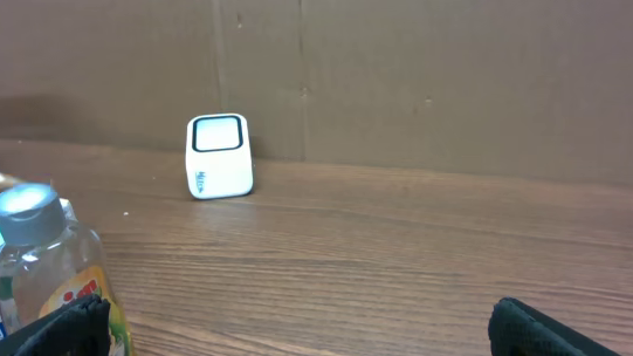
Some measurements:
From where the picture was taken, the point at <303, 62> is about 0.59 meters away.
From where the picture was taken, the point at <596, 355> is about 0.07 meters away.
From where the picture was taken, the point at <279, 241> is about 0.44 meters away.
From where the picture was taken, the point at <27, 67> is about 0.72 meters away.
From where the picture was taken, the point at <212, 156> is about 0.52 meters away.
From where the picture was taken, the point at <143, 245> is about 0.44 meters away.
